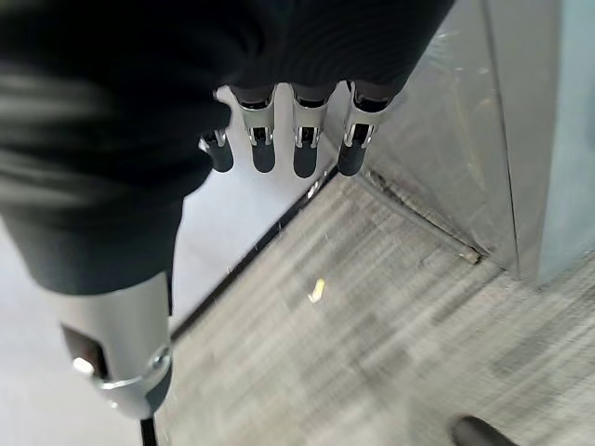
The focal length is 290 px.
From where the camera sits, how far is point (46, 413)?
79.1 centimetres

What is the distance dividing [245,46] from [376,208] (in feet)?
2.44

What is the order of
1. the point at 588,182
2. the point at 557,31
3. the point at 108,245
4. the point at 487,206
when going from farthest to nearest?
the point at 487,206 → the point at 588,182 → the point at 557,31 → the point at 108,245

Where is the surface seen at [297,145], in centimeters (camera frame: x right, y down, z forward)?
(0.9, -5.6, 17.7)

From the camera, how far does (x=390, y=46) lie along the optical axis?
0.07 metres

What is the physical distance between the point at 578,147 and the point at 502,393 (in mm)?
454

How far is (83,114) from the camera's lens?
4.9 centimetres

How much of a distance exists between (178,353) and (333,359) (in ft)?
2.05

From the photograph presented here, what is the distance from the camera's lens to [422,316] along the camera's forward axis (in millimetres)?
609

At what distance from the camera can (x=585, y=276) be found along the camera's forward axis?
47.4 cm

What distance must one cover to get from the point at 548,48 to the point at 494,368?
538 mm

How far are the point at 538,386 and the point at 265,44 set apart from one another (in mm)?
639

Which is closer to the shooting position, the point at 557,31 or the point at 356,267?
the point at 557,31

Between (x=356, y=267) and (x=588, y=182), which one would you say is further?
(x=356, y=267)

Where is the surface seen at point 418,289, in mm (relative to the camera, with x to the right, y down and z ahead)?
(293, 111, 632)

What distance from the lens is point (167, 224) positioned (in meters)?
0.07

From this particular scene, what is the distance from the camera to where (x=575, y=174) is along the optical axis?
23.8 centimetres

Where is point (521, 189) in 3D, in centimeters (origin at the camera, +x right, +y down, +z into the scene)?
(22.0, -4.5, 26.9)

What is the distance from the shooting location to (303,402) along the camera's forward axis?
70.5 cm

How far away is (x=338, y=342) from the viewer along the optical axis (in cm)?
70.2

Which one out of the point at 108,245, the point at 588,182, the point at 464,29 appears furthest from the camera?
the point at 588,182

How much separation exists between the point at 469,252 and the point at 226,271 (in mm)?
634

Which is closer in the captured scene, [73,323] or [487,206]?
[73,323]
